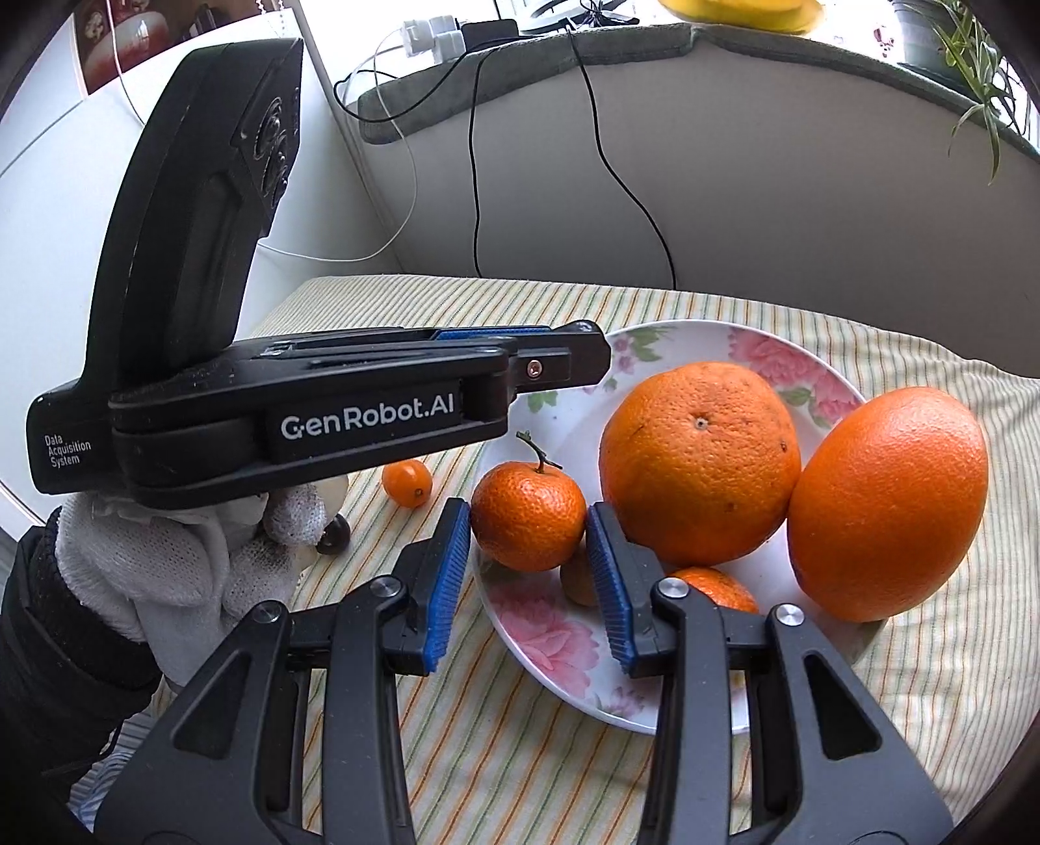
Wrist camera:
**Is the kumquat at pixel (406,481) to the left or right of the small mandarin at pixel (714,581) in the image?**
left

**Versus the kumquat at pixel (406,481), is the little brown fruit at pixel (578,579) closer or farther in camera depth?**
closer

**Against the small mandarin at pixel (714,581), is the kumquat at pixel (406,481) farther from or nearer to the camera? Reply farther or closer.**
farther

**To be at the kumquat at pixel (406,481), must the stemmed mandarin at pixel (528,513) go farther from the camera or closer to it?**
farther

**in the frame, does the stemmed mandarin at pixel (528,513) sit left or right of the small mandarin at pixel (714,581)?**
left

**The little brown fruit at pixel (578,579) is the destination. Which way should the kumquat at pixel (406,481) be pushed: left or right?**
right

